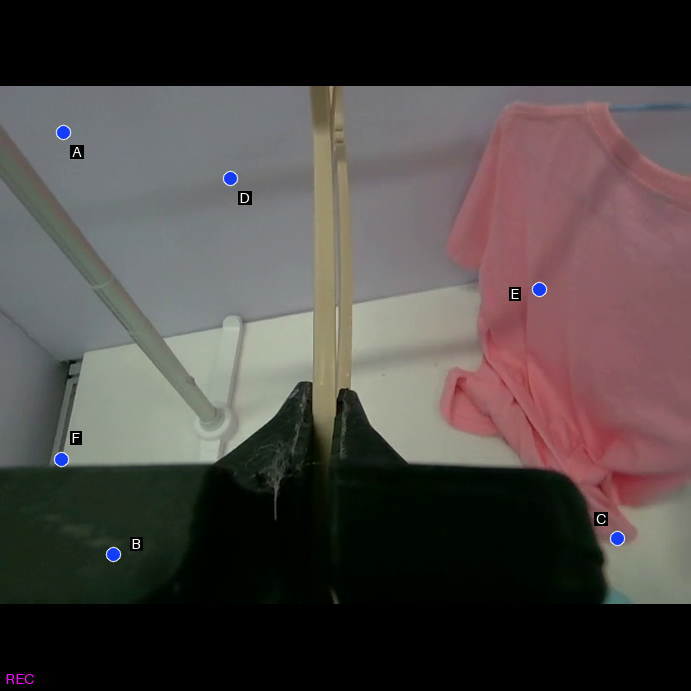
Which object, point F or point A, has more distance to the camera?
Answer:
Point F
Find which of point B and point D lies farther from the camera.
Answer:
Point D
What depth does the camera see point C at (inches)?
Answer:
About 19.3 inches
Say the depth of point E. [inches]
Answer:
About 20.3 inches
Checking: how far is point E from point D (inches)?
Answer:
About 15.8 inches
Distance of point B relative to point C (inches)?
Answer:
About 23.8 inches
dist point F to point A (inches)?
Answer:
About 17.9 inches
